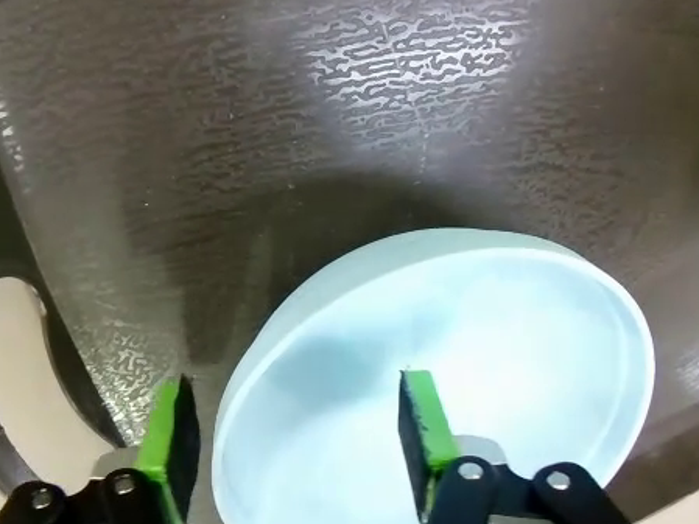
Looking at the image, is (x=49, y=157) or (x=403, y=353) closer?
(x=49, y=157)

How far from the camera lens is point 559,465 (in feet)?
0.337

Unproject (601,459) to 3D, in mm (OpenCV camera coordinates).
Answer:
(78, 62, 157)

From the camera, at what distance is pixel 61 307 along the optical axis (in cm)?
15.1

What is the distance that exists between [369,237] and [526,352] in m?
0.060

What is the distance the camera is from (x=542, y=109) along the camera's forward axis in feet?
0.506

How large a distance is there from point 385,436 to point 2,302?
0.396 ft

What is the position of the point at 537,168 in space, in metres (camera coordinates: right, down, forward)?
(0.057, -0.028, 0.162)

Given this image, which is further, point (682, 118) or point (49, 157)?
point (682, 118)

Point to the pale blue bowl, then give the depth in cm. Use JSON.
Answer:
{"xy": [505, 377], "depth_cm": 17.2}

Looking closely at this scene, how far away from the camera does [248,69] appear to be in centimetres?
13.5

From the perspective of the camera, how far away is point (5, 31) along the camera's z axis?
118mm

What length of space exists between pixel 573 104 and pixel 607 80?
0.048ft

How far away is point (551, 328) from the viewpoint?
0.159 metres

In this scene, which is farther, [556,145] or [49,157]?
[556,145]

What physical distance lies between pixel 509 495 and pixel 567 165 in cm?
10.4

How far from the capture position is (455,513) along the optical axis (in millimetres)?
92

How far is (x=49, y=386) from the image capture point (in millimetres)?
160
